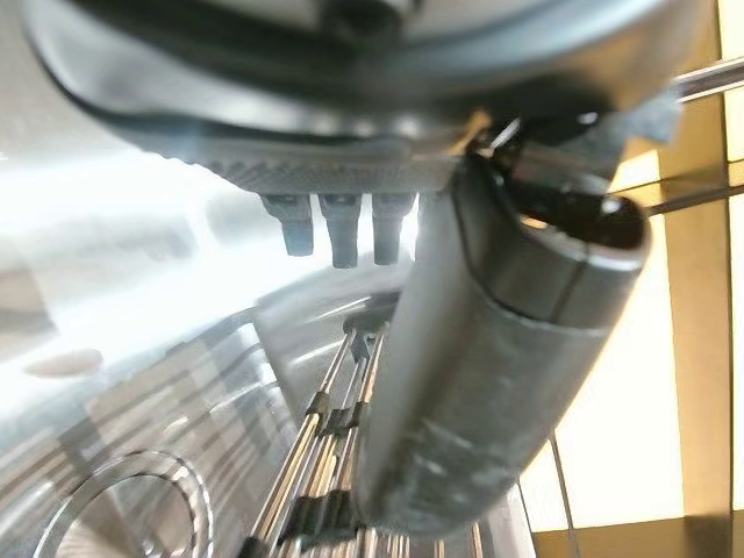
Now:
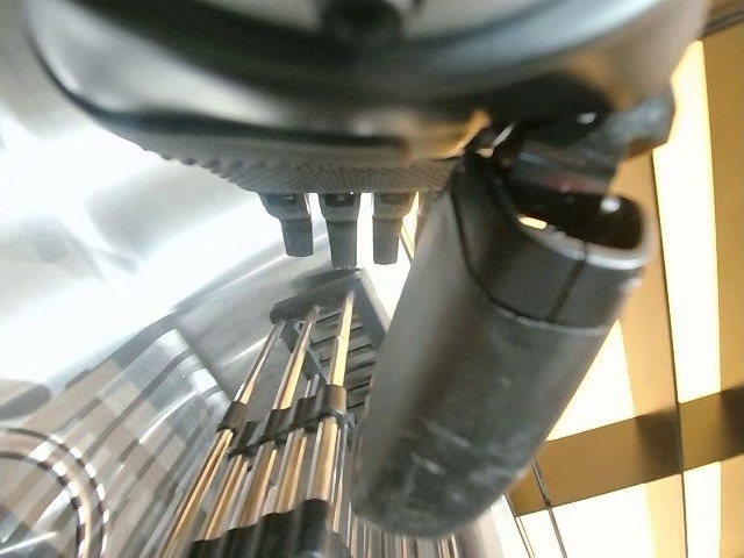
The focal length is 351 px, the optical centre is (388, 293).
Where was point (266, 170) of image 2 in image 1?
on the gripper
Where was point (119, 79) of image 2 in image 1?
on the gripper
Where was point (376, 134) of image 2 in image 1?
on the gripper
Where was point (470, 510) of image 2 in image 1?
on the gripper
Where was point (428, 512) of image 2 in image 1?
on the gripper
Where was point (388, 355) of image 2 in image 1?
on the gripper
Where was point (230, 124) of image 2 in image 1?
on the gripper
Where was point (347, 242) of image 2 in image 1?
on the gripper
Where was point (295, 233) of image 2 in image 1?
on the gripper
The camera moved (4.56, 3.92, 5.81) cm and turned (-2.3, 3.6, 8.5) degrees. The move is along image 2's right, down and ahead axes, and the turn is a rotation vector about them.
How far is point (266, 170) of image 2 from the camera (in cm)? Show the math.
Same point in image 1: it moves with the camera, so can't triangulate
Depth ≈ 7.0 cm
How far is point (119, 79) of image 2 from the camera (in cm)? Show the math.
Same point in image 1: it moves with the camera, so can't triangulate
Depth ≈ 4.7 cm
